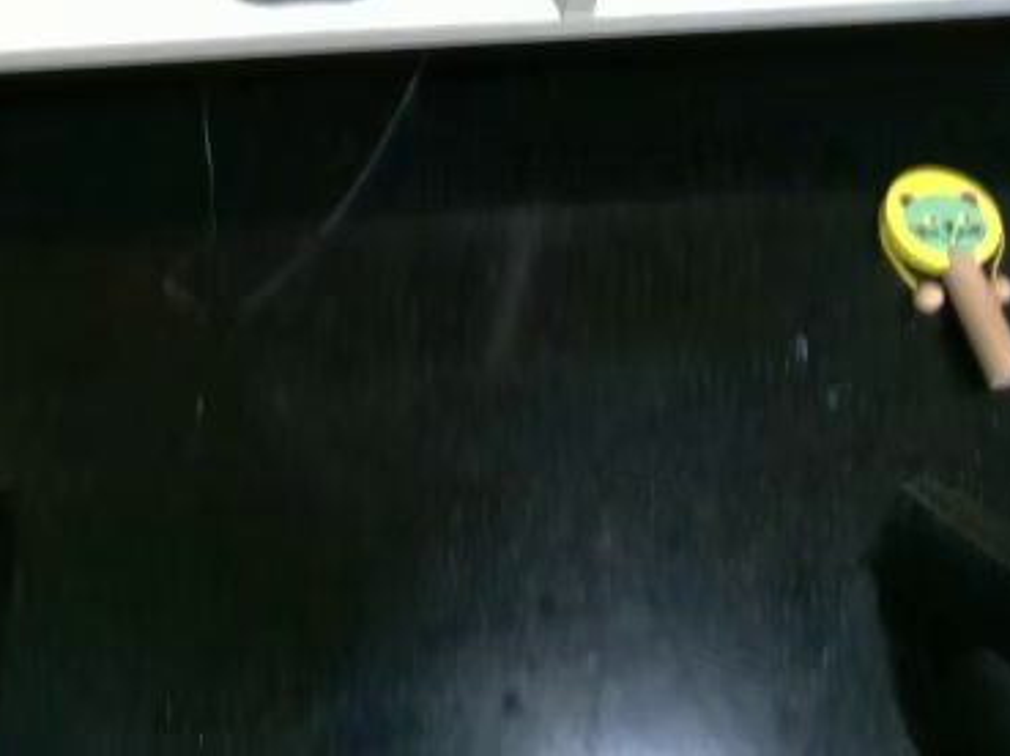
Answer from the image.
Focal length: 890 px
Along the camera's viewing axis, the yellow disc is forty centimetres out.
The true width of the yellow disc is five centimetres.
